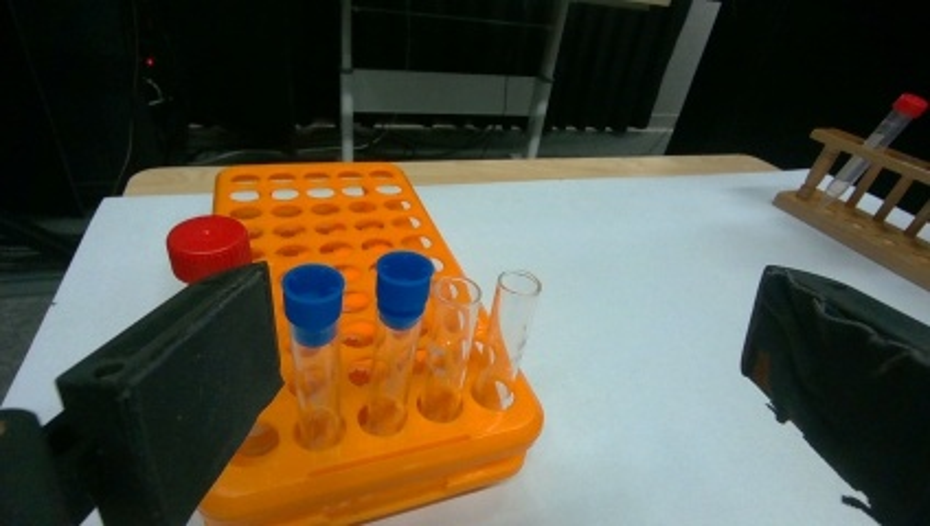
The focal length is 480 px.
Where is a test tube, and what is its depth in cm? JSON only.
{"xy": [518, 290], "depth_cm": 17.2}
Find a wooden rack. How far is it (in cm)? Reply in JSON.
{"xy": [893, 246], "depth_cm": 43.5}
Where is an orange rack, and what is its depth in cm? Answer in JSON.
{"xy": [334, 213], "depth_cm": 30.1}
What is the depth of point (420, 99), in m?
1.760
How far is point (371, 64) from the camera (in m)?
1.833
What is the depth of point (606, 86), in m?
2.436
